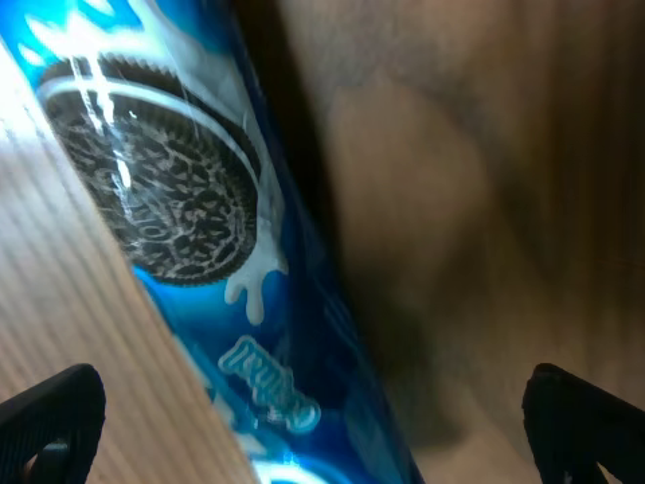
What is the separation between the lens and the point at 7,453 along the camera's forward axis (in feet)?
0.22

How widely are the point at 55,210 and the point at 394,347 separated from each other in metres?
0.11

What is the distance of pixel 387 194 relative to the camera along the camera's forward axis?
126 millimetres

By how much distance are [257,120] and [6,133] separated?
3.06 inches

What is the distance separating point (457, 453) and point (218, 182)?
14.5 centimetres

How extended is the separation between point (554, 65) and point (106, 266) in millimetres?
139

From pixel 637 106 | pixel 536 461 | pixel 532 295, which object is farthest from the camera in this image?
pixel 532 295

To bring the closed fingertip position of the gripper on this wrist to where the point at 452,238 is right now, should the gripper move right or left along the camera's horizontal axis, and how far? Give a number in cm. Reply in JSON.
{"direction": "right", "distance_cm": 4.2}

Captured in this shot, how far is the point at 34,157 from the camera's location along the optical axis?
0.12m

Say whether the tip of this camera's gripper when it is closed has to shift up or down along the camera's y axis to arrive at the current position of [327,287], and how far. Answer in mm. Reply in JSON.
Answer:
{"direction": "up", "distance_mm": 22}

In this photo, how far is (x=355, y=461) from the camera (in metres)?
0.11

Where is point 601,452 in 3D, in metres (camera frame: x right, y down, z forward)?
(0.044, 0.033, 0.070)

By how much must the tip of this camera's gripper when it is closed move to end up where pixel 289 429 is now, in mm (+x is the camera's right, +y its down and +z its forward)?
(-5, 10, 7)

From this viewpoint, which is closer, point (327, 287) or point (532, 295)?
point (327, 287)

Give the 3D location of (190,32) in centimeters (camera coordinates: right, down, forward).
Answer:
(-2.3, -3.7, 7.5)

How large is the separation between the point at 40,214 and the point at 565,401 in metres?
0.14

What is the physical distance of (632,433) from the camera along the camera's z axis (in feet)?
0.22

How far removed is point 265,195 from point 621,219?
0.11 metres

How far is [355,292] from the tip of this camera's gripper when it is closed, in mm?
49

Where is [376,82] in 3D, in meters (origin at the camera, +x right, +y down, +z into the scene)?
(0.014, -0.042, 0.114)

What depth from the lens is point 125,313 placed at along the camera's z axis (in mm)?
138

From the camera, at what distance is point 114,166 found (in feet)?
0.25

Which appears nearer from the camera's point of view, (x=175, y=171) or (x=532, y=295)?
(x=175, y=171)

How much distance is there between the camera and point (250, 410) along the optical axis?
3.86 inches

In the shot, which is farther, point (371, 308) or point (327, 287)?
point (371, 308)

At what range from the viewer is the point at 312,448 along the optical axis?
0.11m

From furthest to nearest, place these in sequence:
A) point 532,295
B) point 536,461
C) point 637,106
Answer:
point 532,295 → point 637,106 → point 536,461
